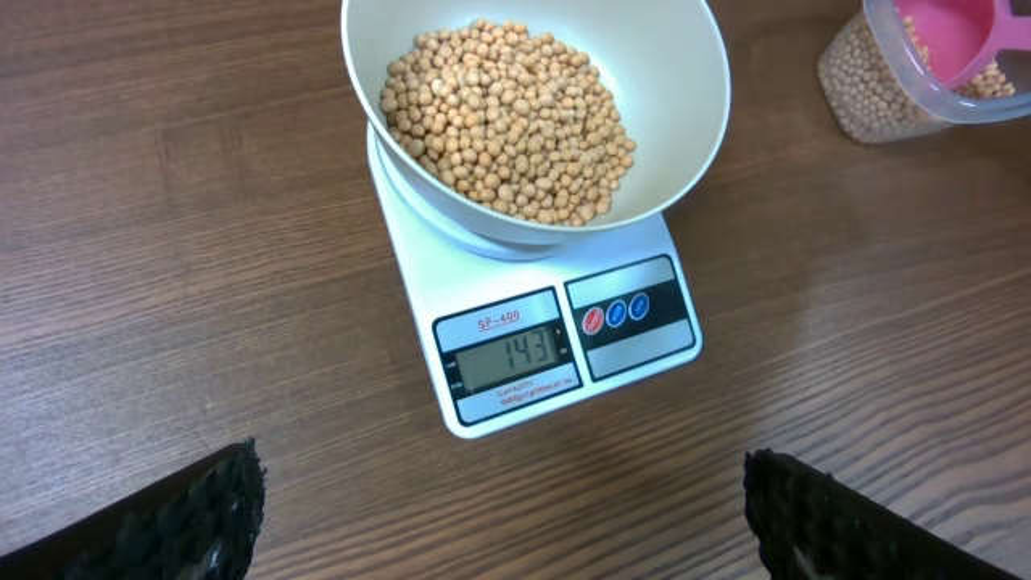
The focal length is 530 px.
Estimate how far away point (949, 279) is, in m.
0.369
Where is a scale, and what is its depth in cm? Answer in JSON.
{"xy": [550, 324], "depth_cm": 27.4}
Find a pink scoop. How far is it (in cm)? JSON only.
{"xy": [968, 29], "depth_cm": 31.7}
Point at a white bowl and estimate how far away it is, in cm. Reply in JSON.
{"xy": [650, 41], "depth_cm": 26.7}
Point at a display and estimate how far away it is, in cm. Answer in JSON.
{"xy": [521, 353], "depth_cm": 26.9}
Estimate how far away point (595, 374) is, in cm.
27.8
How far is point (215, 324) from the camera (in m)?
0.255
